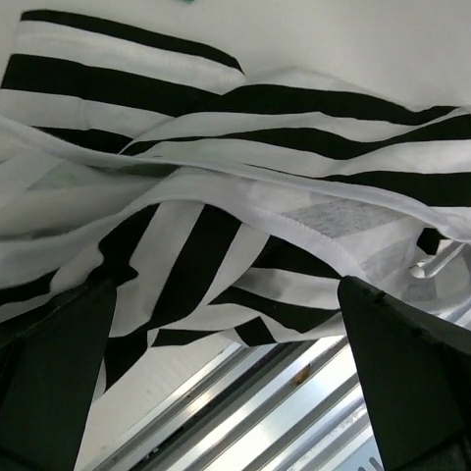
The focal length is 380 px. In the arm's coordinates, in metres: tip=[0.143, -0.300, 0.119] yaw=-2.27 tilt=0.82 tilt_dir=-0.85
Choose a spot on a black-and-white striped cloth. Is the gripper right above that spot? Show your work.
Black-and-white striped cloth: pixel (131, 162)
Spot straight below the gripper: (219, 276)
Offset right in the image: about -0.041 m
Offset up in the image: about 0.053 m
Image right, in the arm's axes = (cos(yaw), sin(yaw)) = (cos(-2.27), sin(-2.27)) = (-0.644, -0.765)
Image up, in the arm's axes = (-sin(yaw), cos(yaw)) = (0.765, -0.644)
Move = offset right * image right + offset up * image up = -0.041 * (-0.644, -0.765) + 0.053 * (0.765, -0.644) = (0.067, -0.003) m
Goal = tip + move = (0.143, -0.300) + (0.067, -0.003) = (0.210, -0.303) m
Distance to move = sqrt(0.067^2 + (-0.003)^2) = 0.067 m
Lined up (within 0.02 m)? 0.067 >= 0.02, so no
